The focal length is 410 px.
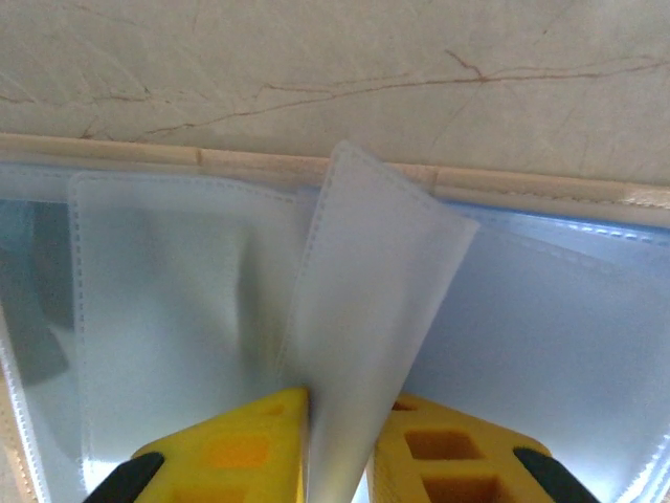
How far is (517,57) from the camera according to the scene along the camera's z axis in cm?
6.7

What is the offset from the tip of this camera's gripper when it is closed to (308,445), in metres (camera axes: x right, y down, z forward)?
(-0.006, 0.007, -0.003)

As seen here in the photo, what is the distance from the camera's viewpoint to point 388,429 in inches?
2.76

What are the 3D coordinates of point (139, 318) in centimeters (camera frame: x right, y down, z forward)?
(-4.3, 1.5, 9.3)

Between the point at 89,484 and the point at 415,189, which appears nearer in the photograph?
the point at 415,189

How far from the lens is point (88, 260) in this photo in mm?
91

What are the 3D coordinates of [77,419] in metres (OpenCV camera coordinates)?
(-0.068, 0.045, 0.109)

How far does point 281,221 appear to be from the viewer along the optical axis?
0.263 feet

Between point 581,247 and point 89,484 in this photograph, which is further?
point 89,484

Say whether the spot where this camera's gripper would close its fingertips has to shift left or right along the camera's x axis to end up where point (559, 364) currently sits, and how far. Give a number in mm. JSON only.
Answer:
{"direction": "right", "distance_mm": 45}

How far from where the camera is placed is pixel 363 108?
73mm

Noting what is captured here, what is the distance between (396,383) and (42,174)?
85 millimetres

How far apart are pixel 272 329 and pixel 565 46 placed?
0.074 metres

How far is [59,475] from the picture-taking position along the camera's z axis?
4.64 inches

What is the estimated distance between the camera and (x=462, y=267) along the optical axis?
3.10 inches

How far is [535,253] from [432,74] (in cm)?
3.7

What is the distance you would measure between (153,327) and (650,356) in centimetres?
10.3

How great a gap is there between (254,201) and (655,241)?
73 millimetres

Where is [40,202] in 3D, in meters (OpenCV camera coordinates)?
(-0.062, -0.011, 0.088)

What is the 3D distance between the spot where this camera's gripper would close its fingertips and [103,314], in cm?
5.8

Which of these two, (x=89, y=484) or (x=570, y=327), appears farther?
(x=89, y=484)

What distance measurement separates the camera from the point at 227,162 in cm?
8.0

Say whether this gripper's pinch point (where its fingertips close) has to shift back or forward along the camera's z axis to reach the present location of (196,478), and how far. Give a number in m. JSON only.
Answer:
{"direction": "back", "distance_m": 0.034}

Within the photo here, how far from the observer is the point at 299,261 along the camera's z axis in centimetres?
8.2
